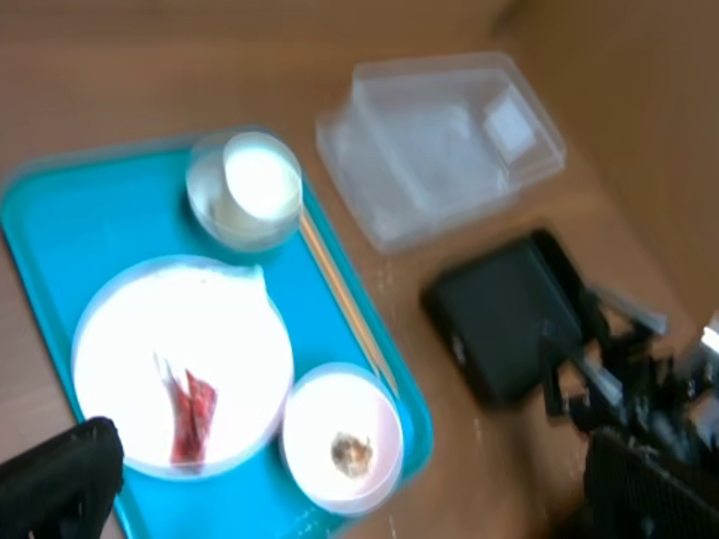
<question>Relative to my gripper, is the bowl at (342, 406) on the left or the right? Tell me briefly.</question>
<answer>To line up with the bowl at (342, 406), the gripper must shift left.</answer>
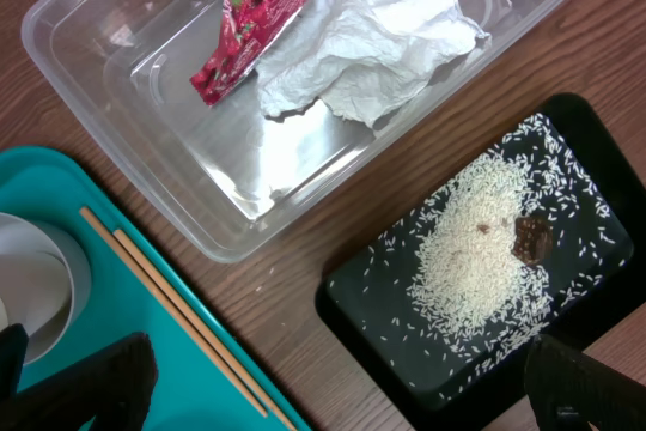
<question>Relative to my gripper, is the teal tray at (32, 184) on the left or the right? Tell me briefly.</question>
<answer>To line up with the teal tray at (32, 184), the gripper must shift left.</answer>
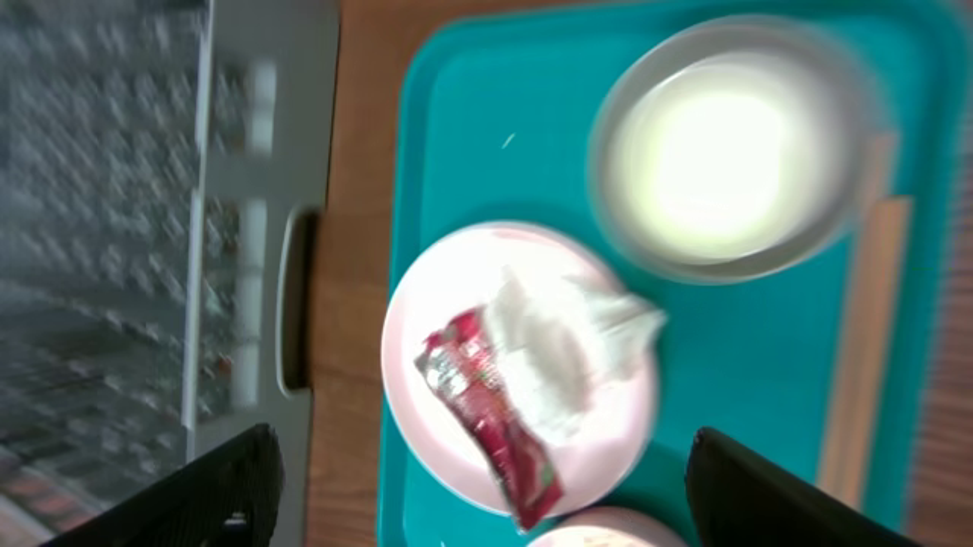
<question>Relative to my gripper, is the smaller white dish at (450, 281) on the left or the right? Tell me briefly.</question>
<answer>To line up with the smaller white dish at (450, 281), the gripper must shift left.</answer>
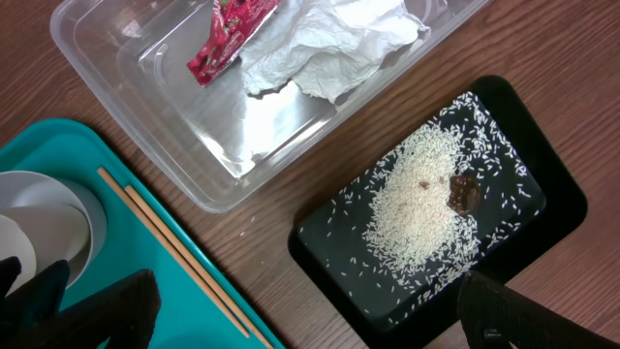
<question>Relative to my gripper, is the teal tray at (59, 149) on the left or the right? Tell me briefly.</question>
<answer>To line up with the teal tray at (59, 149), the gripper must shift left.</answer>
